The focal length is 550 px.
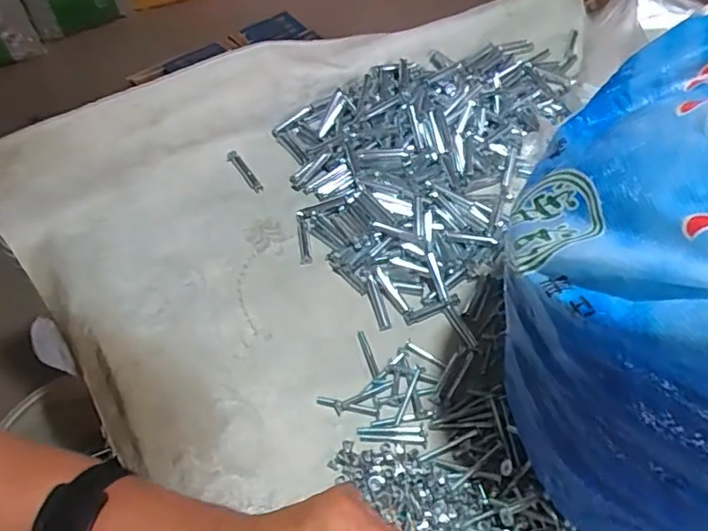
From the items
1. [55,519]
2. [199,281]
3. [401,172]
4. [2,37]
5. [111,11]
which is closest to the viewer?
[55,519]

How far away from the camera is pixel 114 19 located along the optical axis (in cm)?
178.7

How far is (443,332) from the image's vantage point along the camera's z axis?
51.6cm

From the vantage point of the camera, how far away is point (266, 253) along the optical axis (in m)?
0.558

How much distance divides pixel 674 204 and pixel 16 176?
56.1cm

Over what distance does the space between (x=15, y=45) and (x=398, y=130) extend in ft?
5.052

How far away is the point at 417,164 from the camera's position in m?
0.602

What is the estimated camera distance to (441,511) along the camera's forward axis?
1.382 feet

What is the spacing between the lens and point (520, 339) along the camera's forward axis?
33.6 cm

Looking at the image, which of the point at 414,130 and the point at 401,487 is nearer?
the point at 401,487

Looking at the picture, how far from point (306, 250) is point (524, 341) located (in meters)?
0.280

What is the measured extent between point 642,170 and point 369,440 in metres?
0.299

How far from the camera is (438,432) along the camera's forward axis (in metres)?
0.461

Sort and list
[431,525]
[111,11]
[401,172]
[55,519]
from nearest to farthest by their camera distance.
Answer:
[55,519] < [431,525] < [401,172] < [111,11]

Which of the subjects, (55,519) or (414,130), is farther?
(414,130)

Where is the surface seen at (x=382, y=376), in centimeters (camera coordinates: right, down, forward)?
(2.5, 9.7, 48.2)

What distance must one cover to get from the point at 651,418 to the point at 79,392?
2.528 feet

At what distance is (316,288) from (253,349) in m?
0.086

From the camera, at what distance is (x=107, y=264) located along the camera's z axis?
53.7 cm

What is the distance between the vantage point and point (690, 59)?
325 millimetres

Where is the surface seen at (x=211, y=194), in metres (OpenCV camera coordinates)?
(-0.154, -0.078, 0.593)

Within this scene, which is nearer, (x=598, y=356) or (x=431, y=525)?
(x=598, y=356)

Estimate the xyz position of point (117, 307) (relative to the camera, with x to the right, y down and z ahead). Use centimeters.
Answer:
(-22.2, 4.0, 51.7)
